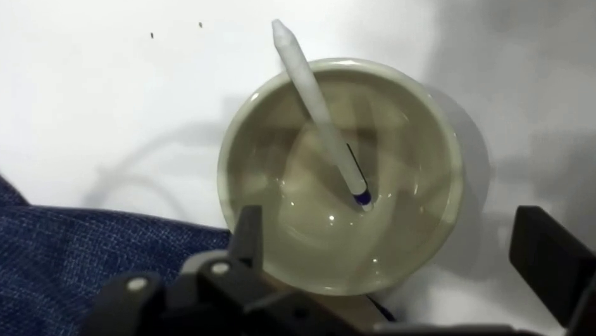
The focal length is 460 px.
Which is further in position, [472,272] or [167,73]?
[472,272]

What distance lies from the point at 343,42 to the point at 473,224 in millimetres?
146

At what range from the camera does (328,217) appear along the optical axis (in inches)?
12.17

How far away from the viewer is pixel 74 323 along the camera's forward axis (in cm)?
31.6

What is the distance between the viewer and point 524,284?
1.035 feet

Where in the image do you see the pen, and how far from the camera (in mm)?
(313, 102), 229 mm

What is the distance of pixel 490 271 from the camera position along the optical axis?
314mm

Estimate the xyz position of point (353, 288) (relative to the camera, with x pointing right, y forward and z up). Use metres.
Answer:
(0.032, 0.268, -0.070)

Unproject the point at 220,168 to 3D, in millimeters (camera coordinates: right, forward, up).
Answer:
(-42, 253, -1)

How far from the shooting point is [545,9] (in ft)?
0.892

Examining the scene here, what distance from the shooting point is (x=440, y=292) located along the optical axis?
1.051 ft

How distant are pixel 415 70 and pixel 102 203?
0.225 m

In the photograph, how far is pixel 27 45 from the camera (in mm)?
291

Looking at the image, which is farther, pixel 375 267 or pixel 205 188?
pixel 205 188

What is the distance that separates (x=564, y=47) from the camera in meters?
0.276

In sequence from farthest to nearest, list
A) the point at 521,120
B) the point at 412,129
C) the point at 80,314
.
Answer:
the point at 80,314 > the point at 521,120 > the point at 412,129

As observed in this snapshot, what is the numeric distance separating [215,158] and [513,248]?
0.196 m

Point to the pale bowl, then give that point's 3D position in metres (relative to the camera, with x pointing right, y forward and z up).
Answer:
[295,257], at (-0.001, 0.285, -0.055)

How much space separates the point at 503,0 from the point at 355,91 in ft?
0.352
